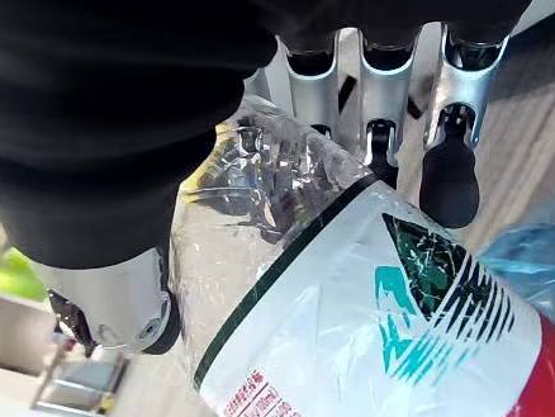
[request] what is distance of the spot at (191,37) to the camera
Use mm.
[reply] 50 mm
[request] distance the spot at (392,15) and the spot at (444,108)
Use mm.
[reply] 74 mm
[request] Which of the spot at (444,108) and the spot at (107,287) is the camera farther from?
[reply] The spot at (444,108)
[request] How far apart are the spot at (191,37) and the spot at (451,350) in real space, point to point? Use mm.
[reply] 72 mm
